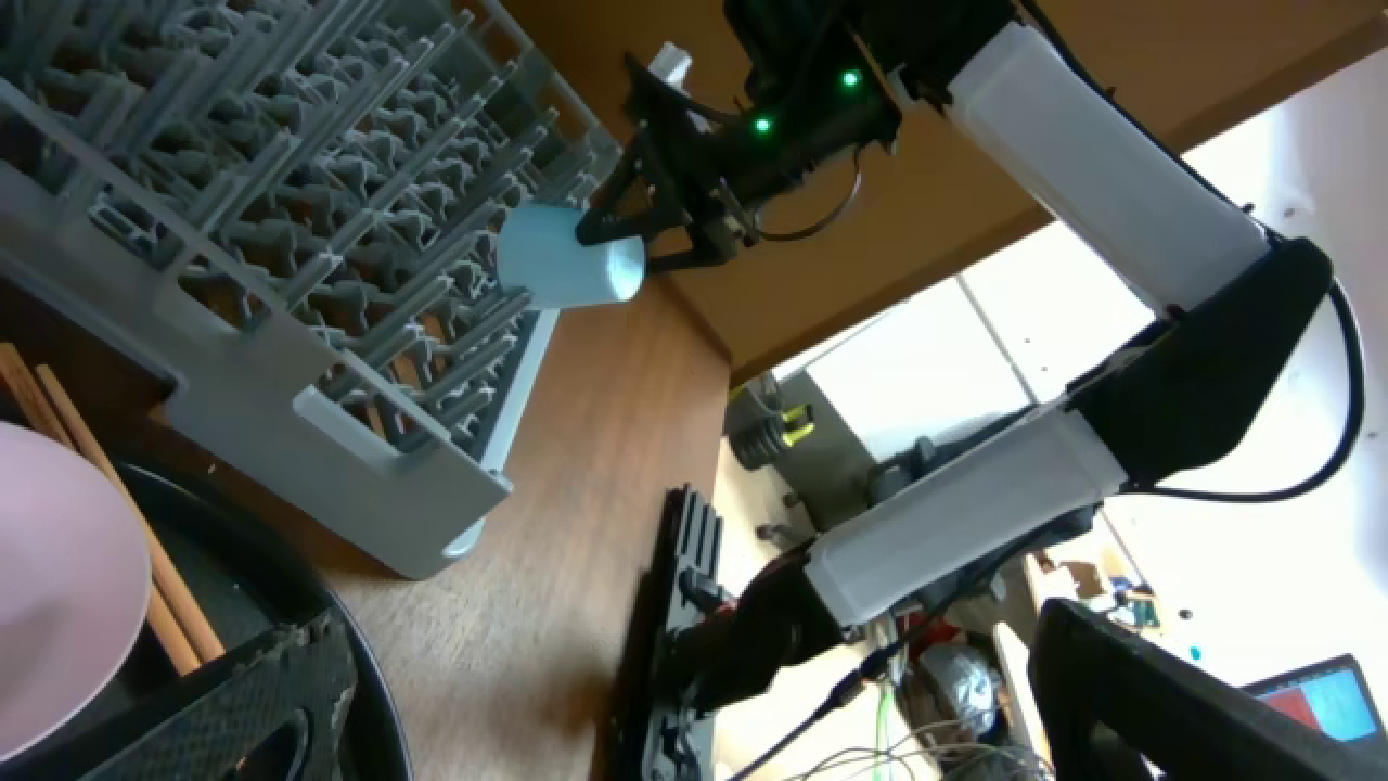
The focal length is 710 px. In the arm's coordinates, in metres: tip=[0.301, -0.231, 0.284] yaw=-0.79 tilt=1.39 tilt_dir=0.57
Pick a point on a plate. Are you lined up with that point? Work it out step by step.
Plate: pixel (74, 554)
Going straight down, the gripper lands: below the image
Error right in the image ≈ -0.047 m
Error up in the image ≈ 0.106 m
Image right, in the arm's axes = (cos(yaw), sin(yaw)) = (cos(-0.79), sin(-0.79)) = (0.704, -0.710)
Image up, in the arm's axes = (-sin(yaw), cos(yaw)) = (0.710, 0.704)
Move = error right × image right + error up × image up = -0.047 × (0.704, -0.710) + 0.106 × (0.710, 0.704) = (0.042, 0.108) m
New position = tip + move = (0.301, -0.231) + (0.042, 0.108) = (0.343, -0.123) m
Distance to move = √(0.042² + 0.108²) = 0.116 m
Lined up (within 0.02 m)? 0.116 ≥ 0.02, so no
